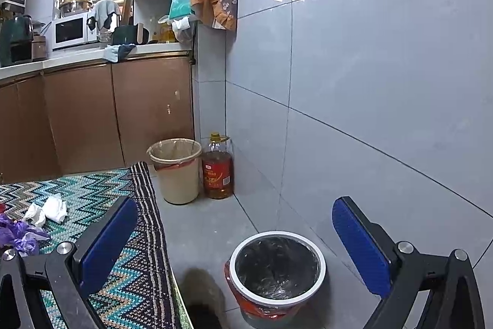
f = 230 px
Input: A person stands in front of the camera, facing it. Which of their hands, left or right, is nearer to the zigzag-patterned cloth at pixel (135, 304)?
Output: Right
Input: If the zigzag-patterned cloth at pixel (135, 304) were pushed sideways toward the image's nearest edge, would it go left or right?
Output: Left
